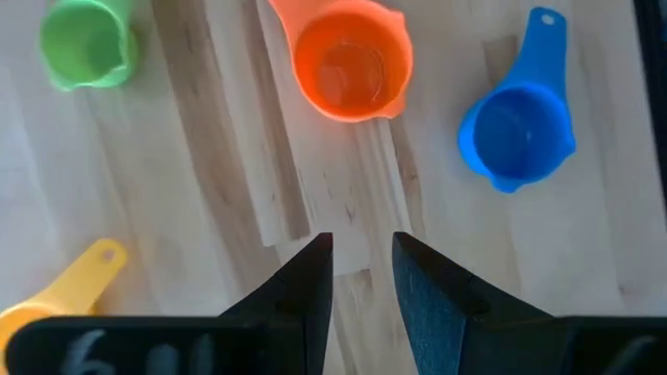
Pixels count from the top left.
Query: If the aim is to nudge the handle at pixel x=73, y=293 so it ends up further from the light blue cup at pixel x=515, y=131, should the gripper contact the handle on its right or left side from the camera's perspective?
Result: right
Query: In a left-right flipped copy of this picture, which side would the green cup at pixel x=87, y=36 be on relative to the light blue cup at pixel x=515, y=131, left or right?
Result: right
